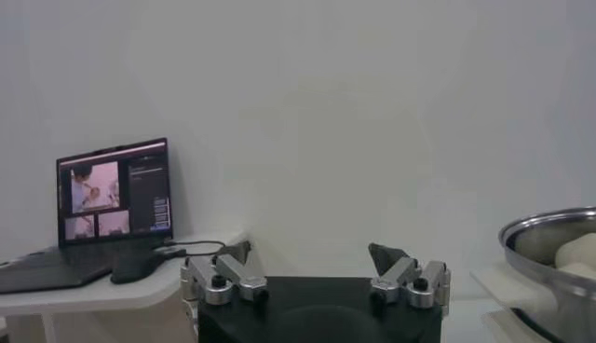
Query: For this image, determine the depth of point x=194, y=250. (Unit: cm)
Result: 64.2 cm
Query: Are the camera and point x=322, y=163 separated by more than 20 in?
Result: Yes
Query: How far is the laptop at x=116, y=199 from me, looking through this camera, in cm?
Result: 82.7 cm
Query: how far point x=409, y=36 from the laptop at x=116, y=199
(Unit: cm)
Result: 84.1 cm
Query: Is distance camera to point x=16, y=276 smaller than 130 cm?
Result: Yes
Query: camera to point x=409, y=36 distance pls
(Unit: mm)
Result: 671 mm
